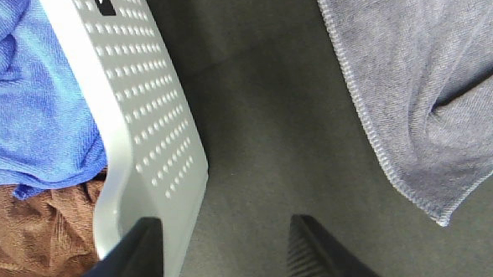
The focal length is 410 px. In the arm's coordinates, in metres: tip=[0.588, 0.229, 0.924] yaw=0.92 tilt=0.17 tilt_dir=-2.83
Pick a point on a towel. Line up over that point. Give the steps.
Towel: pixel (407, 18)
Spot straight below the gripper: (255, 114)
Offset right in the picture: about 0.098 m
Offset up in the picture: about 0.070 m
Picture right, in the arm's axes = (cos(yaw), sin(yaw)) = (cos(0.92), sin(0.92)) = (0.606, 0.796)
Picture up, in the arm's axes = (-sin(yaw), cos(yaw)) = (-0.796, 0.606)
Move = offset right * picture right + offset up * picture up = 0.098 * (0.606, 0.796) + 0.070 * (-0.796, 0.606) = (0.004, 0.120) m
New position = tip + move = (0.588, 0.229) + (0.004, 0.120) = (0.592, 0.349) m
Length of the move = sqrt(0.004^2 + 0.120^2) = 0.120 m
Lined up to begin with (within 0.02 m)? 0.120 >= 0.02, so no
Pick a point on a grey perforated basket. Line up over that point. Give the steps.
Grey perforated basket: pixel (96, 9)
Spot straight below the gripper: (255, 114)
Offset right in the picture: about -0.064 m
Offset up in the picture: about 0.067 m
Picture right, in the arm's axes = (cos(yaw), sin(yaw)) = (cos(0.92), sin(0.92)) = (0.606, 0.796)
Picture up, in the arm's axes = (-sin(yaw), cos(yaw)) = (-0.796, 0.606)
Move = offset right * picture right + offset up * picture up = -0.064 * (0.606, 0.796) + 0.067 * (-0.796, 0.606) = (-0.092, -0.010) m
New position = tip + move = (0.588, 0.229) + (-0.092, -0.010) = (0.496, 0.219) m
Length of the move = sqrt((-0.092)^2 + (-0.010)^2) = 0.093 m
Lined up to begin with (within 0.02 m)? 0.093 >= 0.02, so no
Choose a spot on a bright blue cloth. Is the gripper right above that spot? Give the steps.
Bright blue cloth: pixel (28, 135)
Spot straight below the gripper: (255, 114)
Offset right in the picture: about -0.140 m
Offset up in the picture: about -0.007 m
Picture right, in the arm's axes = (cos(yaw), sin(yaw)) = (cos(0.92), sin(0.92)) = (0.606, 0.796)
Picture up, in the arm's axes = (-sin(yaw), cos(yaw)) = (-0.796, 0.606)
Move = offset right * picture right + offset up * picture up = -0.140 * (0.606, 0.796) + (-0.007) * (-0.796, 0.606) = (-0.079, -0.116) m
New position = tip + move = (0.588, 0.229) + (-0.079, -0.116) = (0.509, 0.113) m
Length of the move = sqrt((-0.079)^2 + (-0.116)^2) = 0.140 m
Lined up (within 0.02 m)? 0.140 >= 0.02, so no
